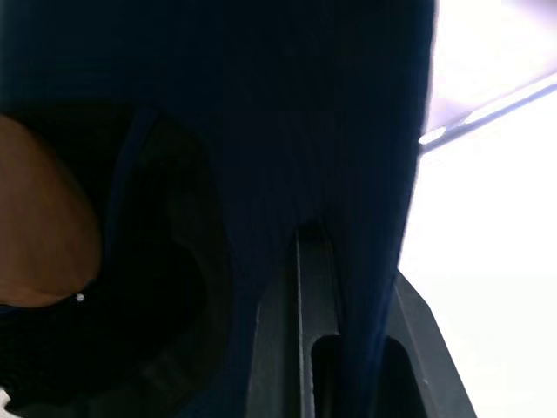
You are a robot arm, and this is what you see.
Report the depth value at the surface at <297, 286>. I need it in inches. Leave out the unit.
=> 3
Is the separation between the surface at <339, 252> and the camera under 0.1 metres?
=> Yes.
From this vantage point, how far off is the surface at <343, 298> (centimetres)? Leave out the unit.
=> 7
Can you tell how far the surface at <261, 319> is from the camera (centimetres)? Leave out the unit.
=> 7
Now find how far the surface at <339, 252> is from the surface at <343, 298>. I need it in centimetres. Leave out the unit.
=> 1
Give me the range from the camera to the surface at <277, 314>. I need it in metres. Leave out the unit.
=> 0.07
